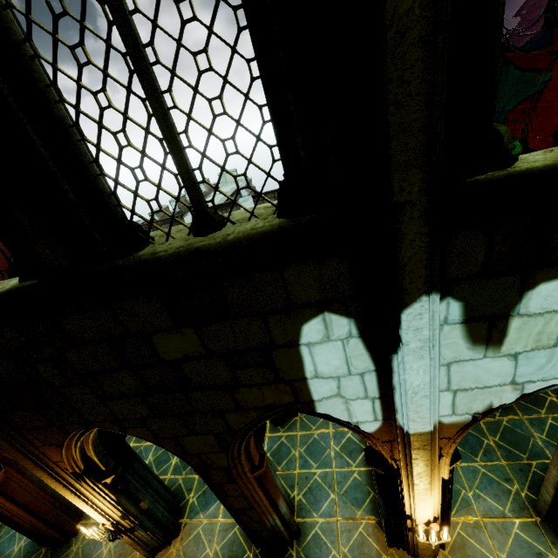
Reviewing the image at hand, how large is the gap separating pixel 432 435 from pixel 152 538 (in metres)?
6.87

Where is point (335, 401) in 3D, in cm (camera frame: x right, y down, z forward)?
(66, 144, 329)

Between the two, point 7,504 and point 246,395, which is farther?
point 7,504

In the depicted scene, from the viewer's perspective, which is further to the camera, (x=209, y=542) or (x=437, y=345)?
(x=209, y=542)

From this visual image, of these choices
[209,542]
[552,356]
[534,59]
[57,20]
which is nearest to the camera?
[57,20]

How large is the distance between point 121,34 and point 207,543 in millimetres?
9039

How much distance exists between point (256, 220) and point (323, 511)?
711 cm

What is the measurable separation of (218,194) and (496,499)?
99.9 feet

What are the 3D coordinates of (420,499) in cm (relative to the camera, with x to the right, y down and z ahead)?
(203, 315, 400)

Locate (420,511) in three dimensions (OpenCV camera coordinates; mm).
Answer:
(2122, 3481, 4180)

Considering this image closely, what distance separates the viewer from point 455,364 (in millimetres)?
2830

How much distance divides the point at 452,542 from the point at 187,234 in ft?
24.6

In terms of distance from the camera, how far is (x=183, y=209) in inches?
1024

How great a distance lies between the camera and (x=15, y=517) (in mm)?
6438

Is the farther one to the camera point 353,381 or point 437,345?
point 353,381

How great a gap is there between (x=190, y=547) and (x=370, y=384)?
22.4 feet

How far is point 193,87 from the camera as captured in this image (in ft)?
6.74

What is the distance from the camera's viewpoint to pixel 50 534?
6.92 metres

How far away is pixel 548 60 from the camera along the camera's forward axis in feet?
62.4

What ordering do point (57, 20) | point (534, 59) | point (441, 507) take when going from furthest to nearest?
1. point (534, 59)
2. point (441, 507)
3. point (57, 20)

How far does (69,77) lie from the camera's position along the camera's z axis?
6.86 feet

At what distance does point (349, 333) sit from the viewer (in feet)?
9.05

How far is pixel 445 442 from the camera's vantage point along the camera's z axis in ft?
11.5
